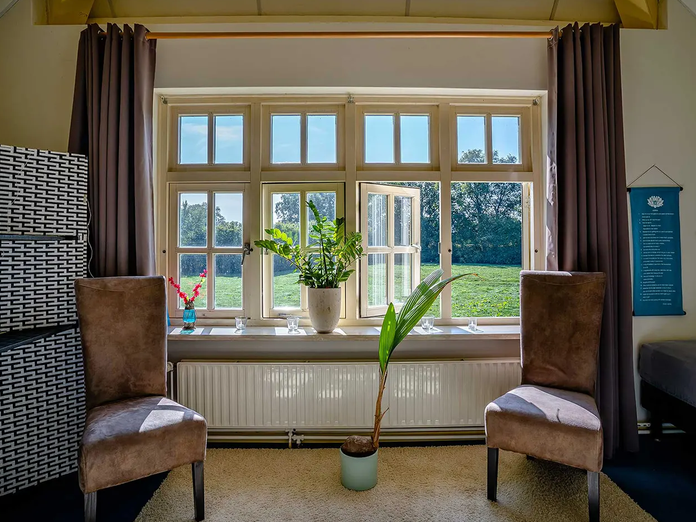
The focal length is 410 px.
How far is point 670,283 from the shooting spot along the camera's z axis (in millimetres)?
2568

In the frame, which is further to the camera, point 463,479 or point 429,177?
point 429,177

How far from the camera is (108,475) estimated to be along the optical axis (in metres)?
1.61

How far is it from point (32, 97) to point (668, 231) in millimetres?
3996

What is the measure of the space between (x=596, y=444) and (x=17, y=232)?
285 cm

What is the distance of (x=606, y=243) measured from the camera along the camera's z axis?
2.39 metres

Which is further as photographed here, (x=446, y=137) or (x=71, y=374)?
(x=446, y=137)

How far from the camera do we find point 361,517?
6.02 ft

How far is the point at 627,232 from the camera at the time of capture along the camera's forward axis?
244 centimetres

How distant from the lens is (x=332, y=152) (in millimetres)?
2764

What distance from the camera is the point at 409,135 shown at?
9.17 ft

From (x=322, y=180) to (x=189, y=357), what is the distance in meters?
1.40

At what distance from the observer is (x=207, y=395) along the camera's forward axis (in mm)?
2457

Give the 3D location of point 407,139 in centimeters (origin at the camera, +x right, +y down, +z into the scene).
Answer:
(41, -83, 280)

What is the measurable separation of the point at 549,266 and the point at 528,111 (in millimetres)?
1113

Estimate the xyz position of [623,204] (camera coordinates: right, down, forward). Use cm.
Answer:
(163, -34, 243)

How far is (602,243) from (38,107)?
347 centimetres

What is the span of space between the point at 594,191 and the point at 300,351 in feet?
6.59

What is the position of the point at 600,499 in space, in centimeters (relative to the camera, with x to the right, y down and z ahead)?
(121, 114, 198)

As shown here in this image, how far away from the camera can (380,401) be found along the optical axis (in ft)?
6.98

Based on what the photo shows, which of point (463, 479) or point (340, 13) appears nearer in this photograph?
point (463, 479)
